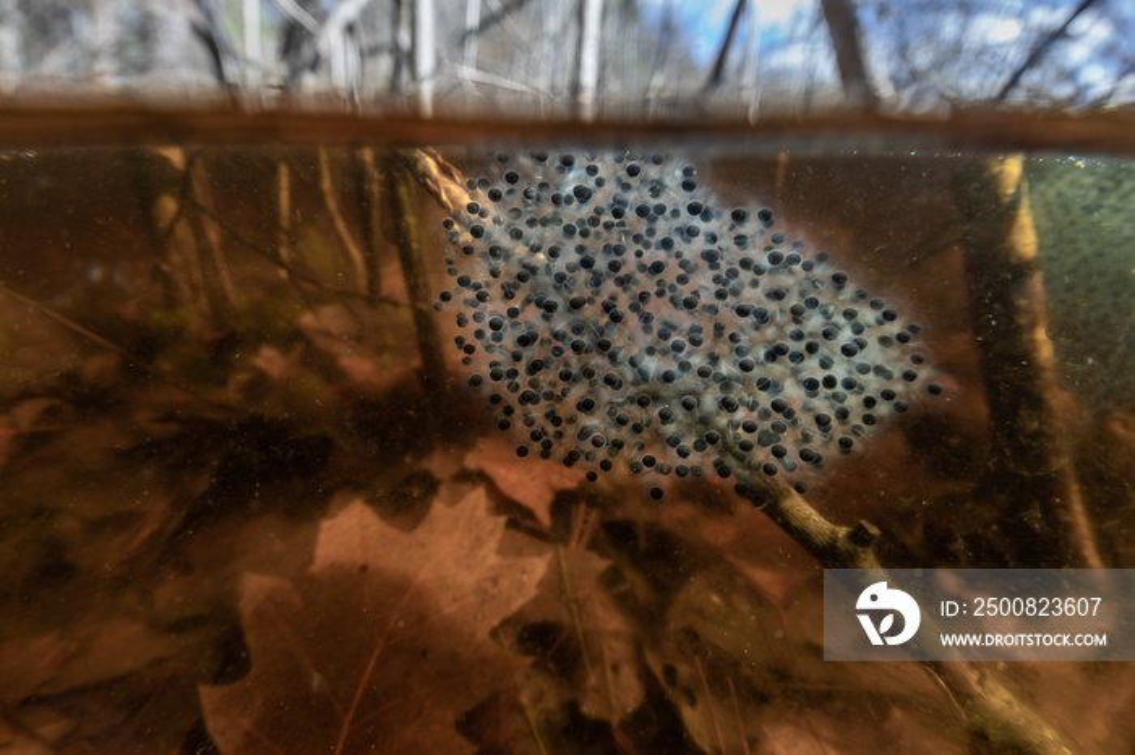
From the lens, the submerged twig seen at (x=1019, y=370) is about 0.196 meters away.
